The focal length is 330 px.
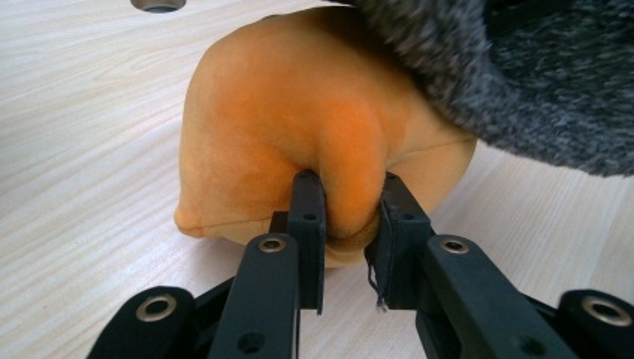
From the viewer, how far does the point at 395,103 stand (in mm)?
85

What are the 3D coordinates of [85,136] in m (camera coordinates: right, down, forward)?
(-0.144, -0.027, 0.201)

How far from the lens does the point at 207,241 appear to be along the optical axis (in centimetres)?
17.2

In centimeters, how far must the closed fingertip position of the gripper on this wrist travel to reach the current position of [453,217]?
12.3

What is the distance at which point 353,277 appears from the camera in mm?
173

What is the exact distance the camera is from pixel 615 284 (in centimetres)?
19.3

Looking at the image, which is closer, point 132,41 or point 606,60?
point 606,60

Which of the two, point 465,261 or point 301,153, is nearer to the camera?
point 465,261

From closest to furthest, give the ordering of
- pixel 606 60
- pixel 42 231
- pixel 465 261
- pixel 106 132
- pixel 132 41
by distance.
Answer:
pixel 465 261, pixel 606 60, pixel 42 231, pixel 106 132, pixel 132 41

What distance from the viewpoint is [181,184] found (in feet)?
0.445

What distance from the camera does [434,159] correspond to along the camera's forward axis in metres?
0.102

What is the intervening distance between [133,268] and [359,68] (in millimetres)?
145

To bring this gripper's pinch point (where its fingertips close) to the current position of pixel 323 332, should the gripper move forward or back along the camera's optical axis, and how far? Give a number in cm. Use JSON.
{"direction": "forward", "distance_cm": 4.1}

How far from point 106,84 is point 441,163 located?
23.8 centimetres

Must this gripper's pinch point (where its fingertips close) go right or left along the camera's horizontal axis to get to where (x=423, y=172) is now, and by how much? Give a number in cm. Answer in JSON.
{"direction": "right", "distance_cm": 2.5}

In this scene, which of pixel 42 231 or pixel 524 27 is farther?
pixel 42 231

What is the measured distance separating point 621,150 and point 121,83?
28.0cm

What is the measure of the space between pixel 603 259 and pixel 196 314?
0.820 feet

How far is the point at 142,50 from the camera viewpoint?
261 millimetres

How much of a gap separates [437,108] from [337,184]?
35mm

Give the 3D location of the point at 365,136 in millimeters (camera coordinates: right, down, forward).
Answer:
(12, -11, 82)

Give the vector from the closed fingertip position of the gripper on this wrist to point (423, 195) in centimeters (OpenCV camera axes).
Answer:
(2.8, -0.2, 0.1)

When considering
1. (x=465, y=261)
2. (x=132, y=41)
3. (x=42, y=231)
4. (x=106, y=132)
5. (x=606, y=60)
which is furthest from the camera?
(x=132, y=41)

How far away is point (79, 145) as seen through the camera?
19.6 cm

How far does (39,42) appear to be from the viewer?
0.248 metres

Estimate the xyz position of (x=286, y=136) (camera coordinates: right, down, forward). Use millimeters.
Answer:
(-9, -12, 90)

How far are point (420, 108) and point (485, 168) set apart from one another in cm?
18.0
